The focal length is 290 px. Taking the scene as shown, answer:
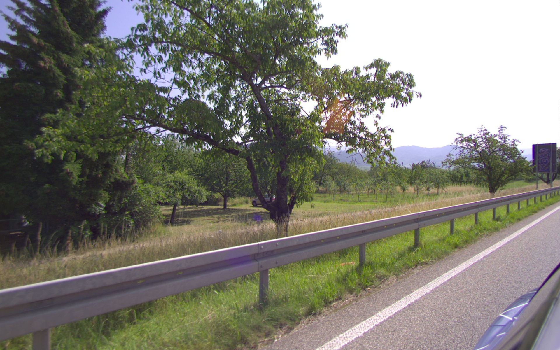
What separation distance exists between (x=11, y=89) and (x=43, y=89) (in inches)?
71.5

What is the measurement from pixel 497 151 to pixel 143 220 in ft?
98.8

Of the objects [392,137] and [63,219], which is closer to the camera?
[392,137]

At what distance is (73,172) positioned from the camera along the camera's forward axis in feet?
39.6

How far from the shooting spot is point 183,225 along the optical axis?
19580mm

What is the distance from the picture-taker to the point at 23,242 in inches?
599

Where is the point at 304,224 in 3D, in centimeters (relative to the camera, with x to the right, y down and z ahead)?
(174, 309, 1751)

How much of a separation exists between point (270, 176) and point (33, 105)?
1288 centimetres

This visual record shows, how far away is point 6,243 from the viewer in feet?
49.1

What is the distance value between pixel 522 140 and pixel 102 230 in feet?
116

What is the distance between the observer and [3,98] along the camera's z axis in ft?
42.6

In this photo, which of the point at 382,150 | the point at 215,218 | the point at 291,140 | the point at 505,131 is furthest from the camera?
the point at 505,131

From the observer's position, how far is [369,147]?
10942 mm

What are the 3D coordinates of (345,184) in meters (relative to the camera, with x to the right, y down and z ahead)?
(14.02, 2.41, 58.39)

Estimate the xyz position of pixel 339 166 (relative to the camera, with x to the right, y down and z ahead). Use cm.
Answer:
(1638, -122, 7496)

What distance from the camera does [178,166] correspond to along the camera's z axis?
4090 centimetres

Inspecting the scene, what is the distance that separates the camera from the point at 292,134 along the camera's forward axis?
7.35 meters

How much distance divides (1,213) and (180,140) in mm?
11475

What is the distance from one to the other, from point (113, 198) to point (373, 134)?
13.3 m

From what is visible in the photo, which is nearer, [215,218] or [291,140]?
[291,140]

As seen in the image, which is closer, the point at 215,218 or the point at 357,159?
the point at 357,159

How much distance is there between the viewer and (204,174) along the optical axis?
89.6 feet

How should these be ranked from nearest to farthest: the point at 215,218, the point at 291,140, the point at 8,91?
the point at 291,140
the point at 8,91
the point at 215,218
